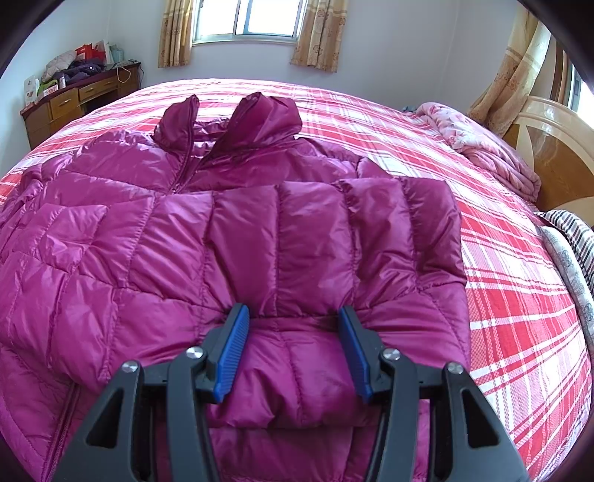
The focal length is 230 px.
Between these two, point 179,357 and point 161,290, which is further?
point 161,290

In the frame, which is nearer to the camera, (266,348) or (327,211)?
(266,348)

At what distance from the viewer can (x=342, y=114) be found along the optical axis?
1.577 feet

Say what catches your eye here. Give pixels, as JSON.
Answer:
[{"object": "plaid bed", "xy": [520, 297]}]

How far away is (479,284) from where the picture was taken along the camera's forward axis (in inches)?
6.30

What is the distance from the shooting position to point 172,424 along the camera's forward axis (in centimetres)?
4.2

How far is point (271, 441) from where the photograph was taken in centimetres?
7.6

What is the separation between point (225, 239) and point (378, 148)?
32.3 centimetres

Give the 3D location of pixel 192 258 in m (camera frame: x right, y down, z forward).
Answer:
(-0.051, 0.002, 0.112)

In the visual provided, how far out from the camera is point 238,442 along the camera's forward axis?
0.073 m

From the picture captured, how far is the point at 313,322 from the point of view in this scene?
0.355 ft

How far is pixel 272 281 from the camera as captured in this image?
0.113 metres

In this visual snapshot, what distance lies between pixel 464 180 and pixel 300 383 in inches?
19.25

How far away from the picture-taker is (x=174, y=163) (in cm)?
18.7

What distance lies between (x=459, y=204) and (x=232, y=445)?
0.373 m

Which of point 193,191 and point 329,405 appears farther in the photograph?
point 193,191

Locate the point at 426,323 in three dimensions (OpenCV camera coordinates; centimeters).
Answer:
(6.8, 3.5, 9.6)

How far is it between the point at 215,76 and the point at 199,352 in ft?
7.076
